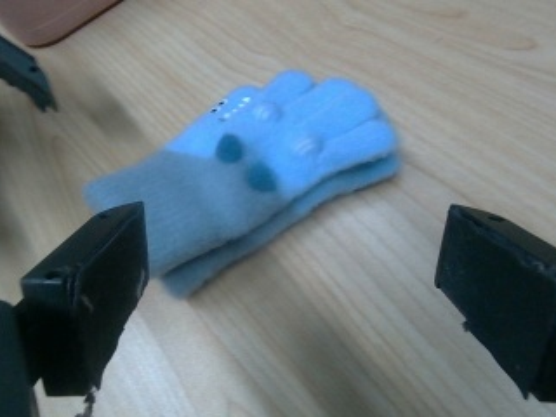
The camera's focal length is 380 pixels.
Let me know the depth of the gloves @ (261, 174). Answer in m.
0.164 m
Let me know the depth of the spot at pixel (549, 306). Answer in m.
0.066 m
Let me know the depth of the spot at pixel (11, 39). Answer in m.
0.281 m
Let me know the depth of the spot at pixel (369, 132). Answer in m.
0.165 m
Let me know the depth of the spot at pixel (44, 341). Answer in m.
0.062 m
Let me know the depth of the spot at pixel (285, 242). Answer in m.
0.167 m
